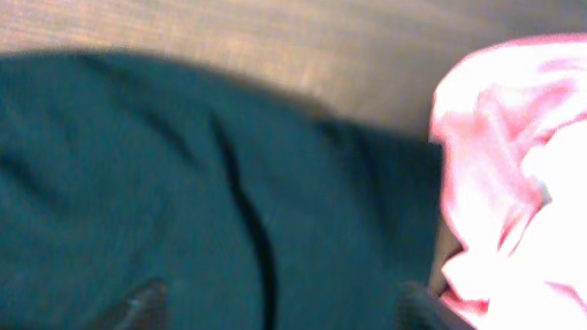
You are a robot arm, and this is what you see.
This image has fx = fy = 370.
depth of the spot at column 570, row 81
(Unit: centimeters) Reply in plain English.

It's about 22 cm away.

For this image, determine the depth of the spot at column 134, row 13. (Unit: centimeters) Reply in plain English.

Its depth is about 27 cm.

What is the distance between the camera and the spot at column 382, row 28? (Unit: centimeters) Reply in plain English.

25 cm.

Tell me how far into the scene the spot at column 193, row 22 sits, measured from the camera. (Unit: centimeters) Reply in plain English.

26 cm, roughly.

